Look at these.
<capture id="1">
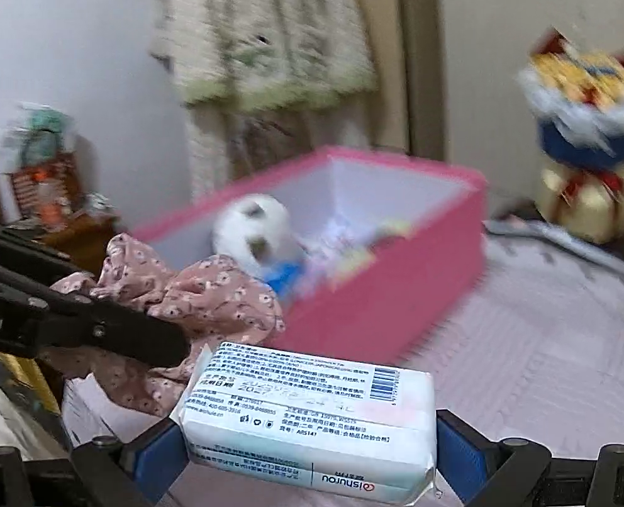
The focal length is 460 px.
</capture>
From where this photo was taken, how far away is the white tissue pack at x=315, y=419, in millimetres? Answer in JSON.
{"answer_mm": 120}
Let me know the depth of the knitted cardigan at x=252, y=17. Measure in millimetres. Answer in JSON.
{"answer_mm": 1080}
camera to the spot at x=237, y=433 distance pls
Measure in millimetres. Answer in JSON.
{"answer_mm": 115}
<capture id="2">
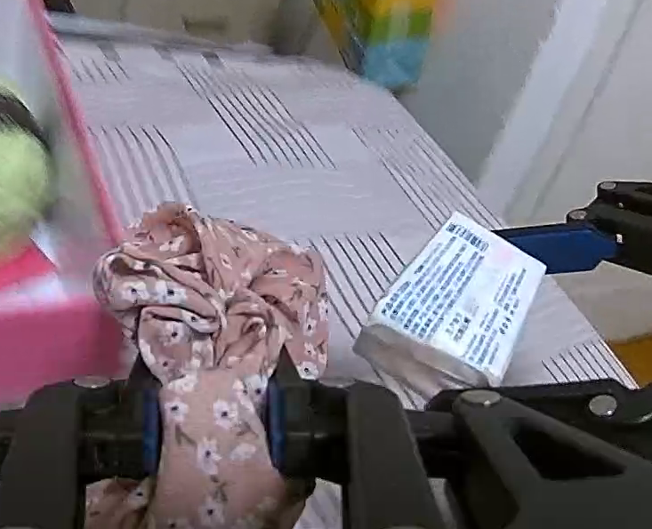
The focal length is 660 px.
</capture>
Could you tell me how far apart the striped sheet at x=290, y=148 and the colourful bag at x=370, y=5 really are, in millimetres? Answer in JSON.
{"answer_mm": 469}
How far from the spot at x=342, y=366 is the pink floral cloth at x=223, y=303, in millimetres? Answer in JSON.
{"answer_mm": 247}
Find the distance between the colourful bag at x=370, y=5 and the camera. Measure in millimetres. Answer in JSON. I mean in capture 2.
{"answer_mm": 892}
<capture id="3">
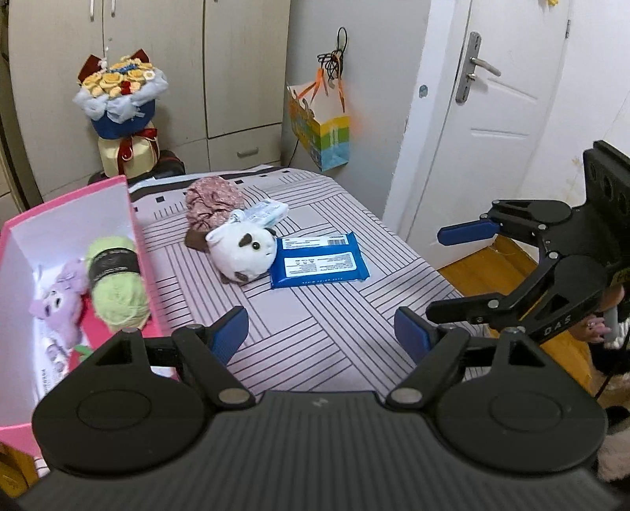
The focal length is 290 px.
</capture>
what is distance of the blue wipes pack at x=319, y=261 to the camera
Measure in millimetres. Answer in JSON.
{"answer_mm": 386}
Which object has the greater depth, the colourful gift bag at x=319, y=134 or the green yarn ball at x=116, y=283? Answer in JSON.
{"answer": "colourful gift bag"}
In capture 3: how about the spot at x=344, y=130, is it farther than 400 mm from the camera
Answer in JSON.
{"answer": true}
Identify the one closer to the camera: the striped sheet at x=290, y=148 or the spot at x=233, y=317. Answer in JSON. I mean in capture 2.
{"answer": "spot at x=233, y=317"}
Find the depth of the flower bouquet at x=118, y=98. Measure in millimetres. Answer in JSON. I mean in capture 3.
{"answer_mm": 542}
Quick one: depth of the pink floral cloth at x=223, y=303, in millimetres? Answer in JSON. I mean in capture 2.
{"answer_mm": 139}
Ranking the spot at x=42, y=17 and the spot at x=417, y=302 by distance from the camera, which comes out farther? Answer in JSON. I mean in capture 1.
{"answer": "spot at x=42, y=17"}
